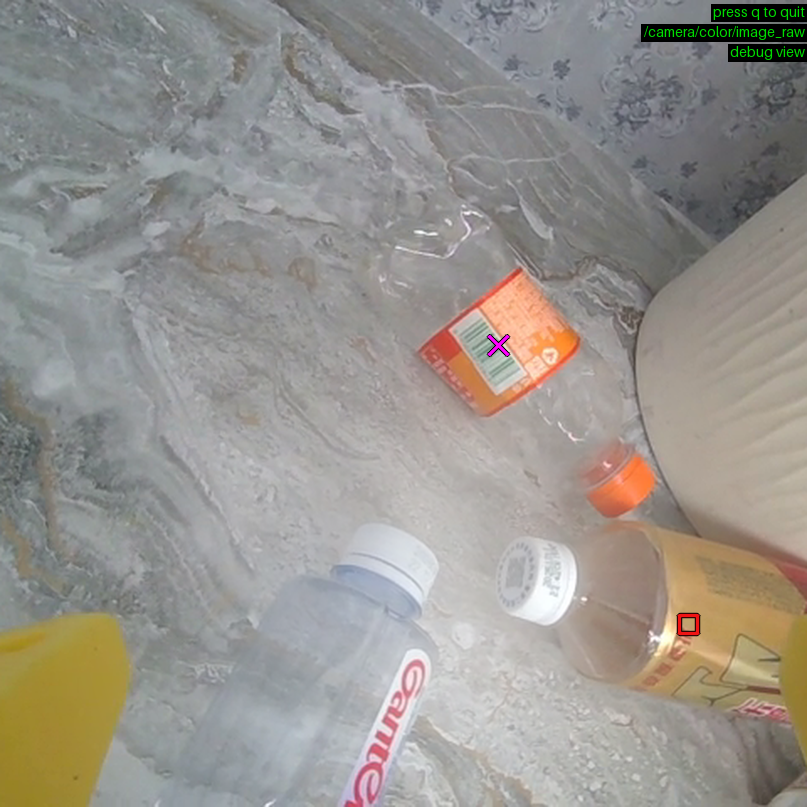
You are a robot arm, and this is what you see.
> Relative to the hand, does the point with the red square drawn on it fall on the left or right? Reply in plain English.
Should be right.
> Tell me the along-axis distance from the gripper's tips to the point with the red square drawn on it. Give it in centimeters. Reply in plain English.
11.2 cm along the approach axis.
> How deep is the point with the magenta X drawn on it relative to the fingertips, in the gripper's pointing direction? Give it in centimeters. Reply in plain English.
Around 17.7 cm forward.
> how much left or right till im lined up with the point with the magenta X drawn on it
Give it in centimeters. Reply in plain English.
1.8 cm to the right, roughly.
